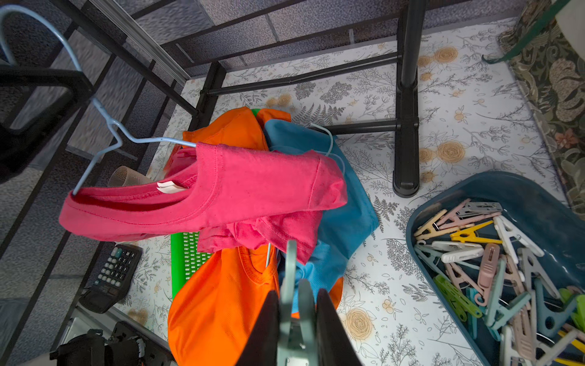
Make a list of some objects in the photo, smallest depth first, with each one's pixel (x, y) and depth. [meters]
1. pink shirt: [282, 196]; 0.230 m
2. black clothes rack: [405, 126]; 0.356 m
3. green plastic basket: [186, 260]; 0.378 m

